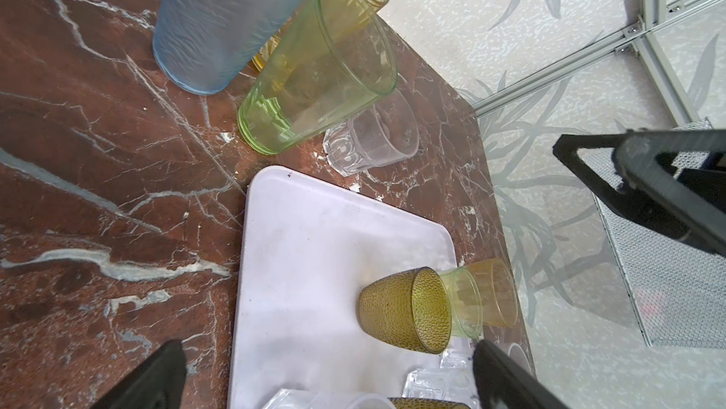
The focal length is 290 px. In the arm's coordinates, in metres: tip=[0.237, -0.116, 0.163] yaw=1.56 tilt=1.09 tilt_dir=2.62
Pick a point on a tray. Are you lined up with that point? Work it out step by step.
Tray: at (326, 239)
Spot straight below the gripper: (180, 343)
Offset right in the picture ≈ 0.131 m
Offset up in the picture ≈ 0.092 m
Picture right, in the arm's axes = (cos(yaw), sin(yaw)) = (cos(1.56), sin(1.56)) = (0.011, 1.000)
Picture up, in the arm's axes = (-sin(yaw), cos(yaw)) = (-1.000, 0.011)
Move = offset right · picture right + offset up · picture up = 0.131 · (0.011, 1.000) + 0.092 · (-1.000, 0.011) = (-0.091, 0.132) m
New position = tip + move = (0.237, -0.116) + (-0.091, 0.132) = (0.146, 0.016) m
Distance to move = √((-0.091)² + 0.132²) = 0.160 m
Lined up (within 0.02 m)? 0.160 ≥ 0.02, so no
